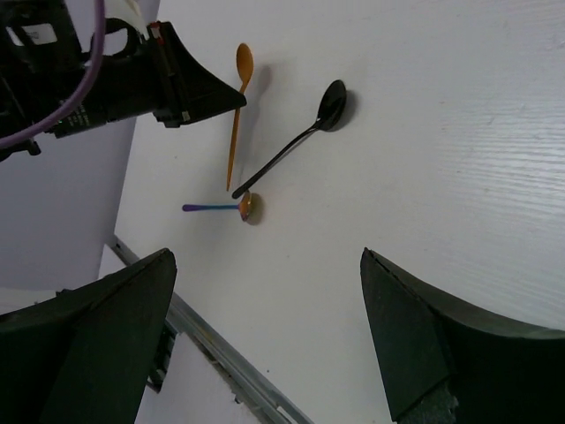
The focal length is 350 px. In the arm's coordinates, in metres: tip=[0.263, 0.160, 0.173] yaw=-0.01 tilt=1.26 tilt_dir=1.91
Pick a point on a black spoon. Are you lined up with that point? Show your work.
Black spoon: at (332, 105)
Going straight down, the gripper lands at: (431, 273)
Error right in the picture ≈ -0.071 m
Error up in the picture ≈ 0.159 m
Picture right, in the arm's axes = (cos(yaw), sin(yaw)) = (cos(-0.01), sin(-0.01)) = (1.000, -0.010)
Picture up, in the arm's axes = (-sin(yaw), cos(yaw)) = (0.010, 1.000)
Move = error right · picture right + error up · picture up = -0.071 · (1.000, -0.010) + 0.159 · (0.010, 1.000) = (-0.069, 0.160) m
Goal = tip + move = (0.263, 0.160) + (-0.069, 0.160) = (0.194, 0.320) m
Length of the move = √((-0.069)² + 0.160²) = 0.174 m
Lined up (within 0.02 m)? 0.174 ≥ 0.02, so no
